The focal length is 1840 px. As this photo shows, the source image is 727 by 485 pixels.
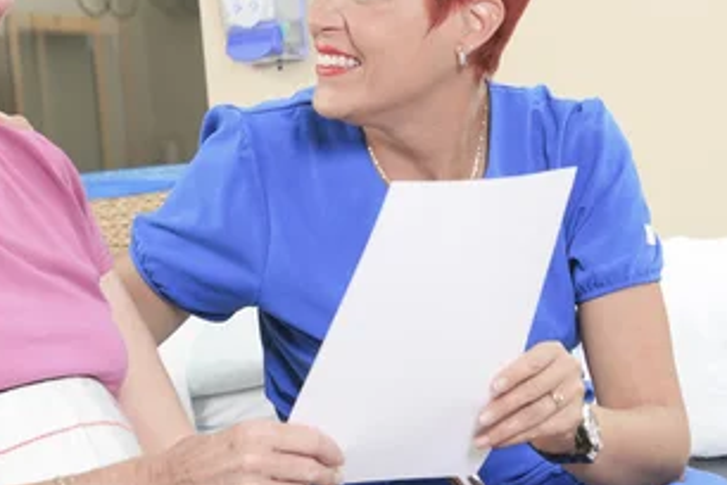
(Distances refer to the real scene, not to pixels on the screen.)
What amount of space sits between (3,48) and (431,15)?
334cm

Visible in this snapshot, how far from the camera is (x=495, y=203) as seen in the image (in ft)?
4.91

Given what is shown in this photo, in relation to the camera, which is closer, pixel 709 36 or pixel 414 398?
pixel 414 398

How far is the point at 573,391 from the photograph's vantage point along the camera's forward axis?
1649 millimetres

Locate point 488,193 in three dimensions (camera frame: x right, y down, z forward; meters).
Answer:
(0.10, -0.04, 1.48)

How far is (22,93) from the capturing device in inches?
203

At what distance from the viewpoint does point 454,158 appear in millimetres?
1979

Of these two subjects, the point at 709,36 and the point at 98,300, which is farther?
the point at 709,36

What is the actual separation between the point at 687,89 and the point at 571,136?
144 cm

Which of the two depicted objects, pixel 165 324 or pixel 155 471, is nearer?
pixel 155 471

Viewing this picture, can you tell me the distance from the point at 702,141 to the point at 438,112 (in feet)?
4.81

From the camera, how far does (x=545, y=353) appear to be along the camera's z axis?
1.61 meters

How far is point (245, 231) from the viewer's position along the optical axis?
6.22 feet

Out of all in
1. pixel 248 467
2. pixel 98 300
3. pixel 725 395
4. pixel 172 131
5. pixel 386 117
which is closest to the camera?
pixel 248 467

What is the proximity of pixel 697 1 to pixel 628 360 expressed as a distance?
1565mm

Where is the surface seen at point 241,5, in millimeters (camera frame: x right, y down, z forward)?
(-243, -470, 3645)

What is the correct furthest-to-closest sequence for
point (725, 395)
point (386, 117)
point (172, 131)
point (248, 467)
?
point (172, 131)
point (725, 395)
point (386, 117)
point (248, 467)

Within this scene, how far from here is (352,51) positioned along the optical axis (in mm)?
1940

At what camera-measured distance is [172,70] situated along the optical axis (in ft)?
15.6

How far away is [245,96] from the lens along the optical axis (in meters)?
3.75

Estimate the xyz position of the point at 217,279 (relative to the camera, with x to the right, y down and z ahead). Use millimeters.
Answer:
(-151, 38, 1896)

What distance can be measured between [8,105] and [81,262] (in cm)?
367

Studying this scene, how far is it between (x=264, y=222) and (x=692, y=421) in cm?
103
